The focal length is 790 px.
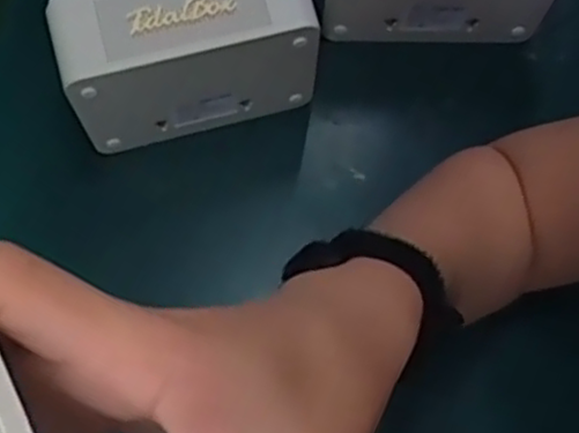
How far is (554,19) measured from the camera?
487mm

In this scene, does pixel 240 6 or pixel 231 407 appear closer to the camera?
pixel 231 407

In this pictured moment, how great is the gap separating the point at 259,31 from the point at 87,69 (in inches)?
3.52

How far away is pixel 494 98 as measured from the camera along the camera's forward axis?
519 millimetres

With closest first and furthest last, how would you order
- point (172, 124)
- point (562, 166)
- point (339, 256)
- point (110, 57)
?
point (339, 256) < point (562, 166) < point (110, 57) < point (172, 124)

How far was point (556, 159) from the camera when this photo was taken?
0.365m

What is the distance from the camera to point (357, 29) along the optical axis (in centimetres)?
49.9

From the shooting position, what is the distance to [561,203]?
0.360 metres

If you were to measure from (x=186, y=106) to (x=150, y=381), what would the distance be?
12.04 inches

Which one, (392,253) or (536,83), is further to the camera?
(536,83)

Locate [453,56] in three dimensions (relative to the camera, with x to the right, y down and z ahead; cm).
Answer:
(10.7, -10.4, 51.0)

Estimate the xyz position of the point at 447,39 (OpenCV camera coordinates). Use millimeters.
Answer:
(103, -115, 508)

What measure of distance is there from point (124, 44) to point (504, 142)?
19.9 cm

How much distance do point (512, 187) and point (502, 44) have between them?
0.175m

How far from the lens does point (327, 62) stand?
499mm

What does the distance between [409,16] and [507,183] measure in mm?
160

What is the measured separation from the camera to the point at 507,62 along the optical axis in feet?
1.672

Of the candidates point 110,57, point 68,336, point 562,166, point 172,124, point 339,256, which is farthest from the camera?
point 172,124

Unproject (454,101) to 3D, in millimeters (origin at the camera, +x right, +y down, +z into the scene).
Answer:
(109, -76, 518)

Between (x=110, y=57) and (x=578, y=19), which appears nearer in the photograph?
(x=110, y=57)

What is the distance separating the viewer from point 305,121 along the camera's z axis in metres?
0.513

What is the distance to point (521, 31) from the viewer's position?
0.498 meters

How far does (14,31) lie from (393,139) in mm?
266
